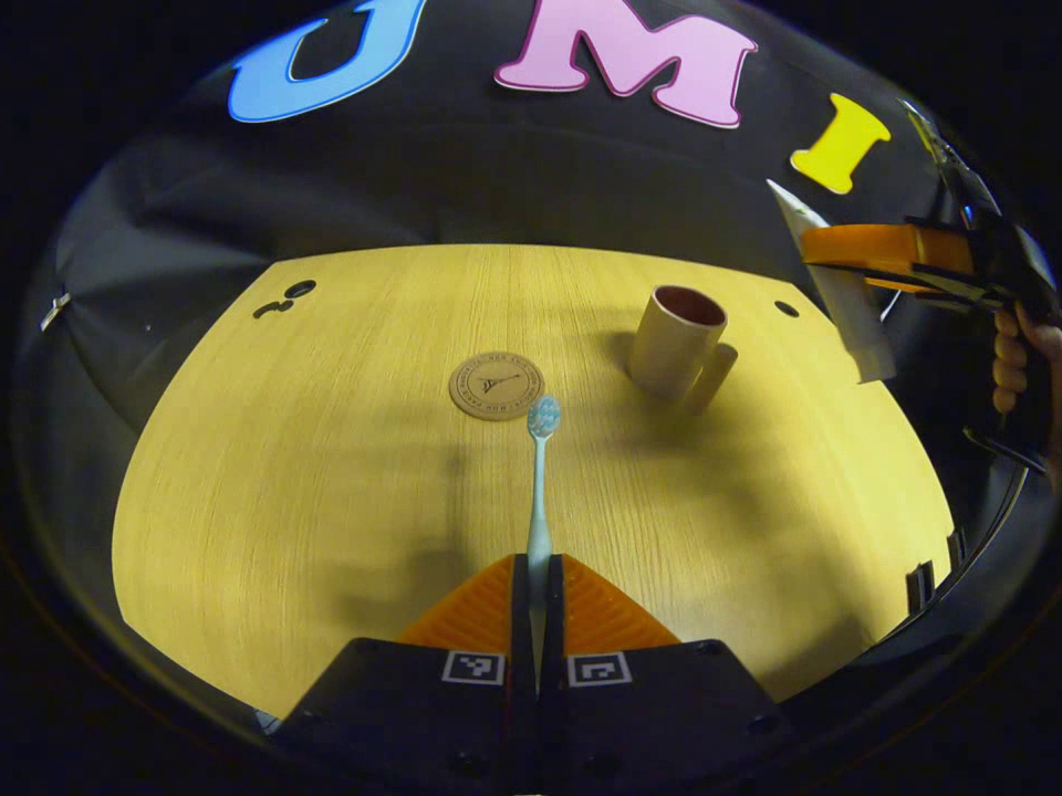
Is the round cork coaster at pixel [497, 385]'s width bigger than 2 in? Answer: Yes
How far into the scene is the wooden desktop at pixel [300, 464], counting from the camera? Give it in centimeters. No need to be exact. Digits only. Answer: 25
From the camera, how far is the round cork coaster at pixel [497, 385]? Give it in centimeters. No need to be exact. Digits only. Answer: 33
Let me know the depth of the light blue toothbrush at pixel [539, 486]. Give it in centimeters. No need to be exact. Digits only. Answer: 16
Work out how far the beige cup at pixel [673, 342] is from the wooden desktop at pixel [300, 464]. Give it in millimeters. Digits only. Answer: 347
